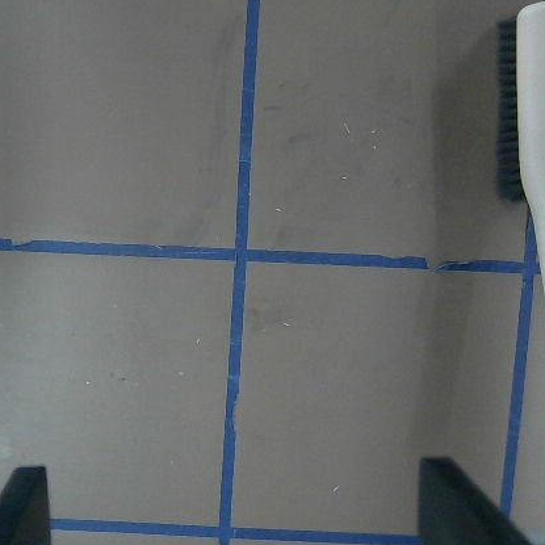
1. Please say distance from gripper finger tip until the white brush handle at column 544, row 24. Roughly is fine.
about 44 centimeters
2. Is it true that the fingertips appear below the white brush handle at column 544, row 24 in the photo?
yes
